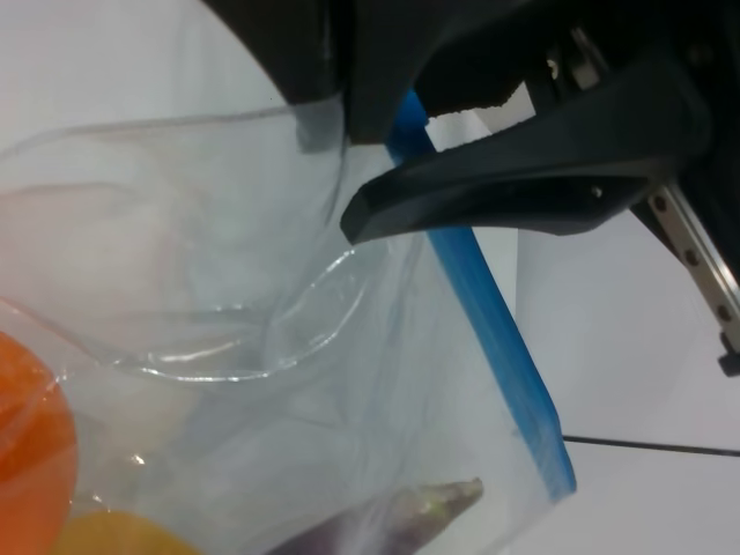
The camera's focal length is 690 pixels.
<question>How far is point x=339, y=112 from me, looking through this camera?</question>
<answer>approximately 4.0 inches</answer>
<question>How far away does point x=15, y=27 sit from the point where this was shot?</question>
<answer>approximately 10.1 inches</answer>
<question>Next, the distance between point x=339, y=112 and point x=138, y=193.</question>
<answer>approximately 8.6 inches</answer>
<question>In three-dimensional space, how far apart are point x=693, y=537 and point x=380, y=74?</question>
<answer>approximately 28.5 inches</answer>
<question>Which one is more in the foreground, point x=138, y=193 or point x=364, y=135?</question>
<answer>point x=364, y=135</answer>
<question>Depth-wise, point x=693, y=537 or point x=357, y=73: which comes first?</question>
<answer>point x=357, y=73</answer>
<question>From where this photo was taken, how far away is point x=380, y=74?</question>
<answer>approximately 3.6 inches</answer>
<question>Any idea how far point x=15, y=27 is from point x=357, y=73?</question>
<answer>approximately 8.6 inches</answer>
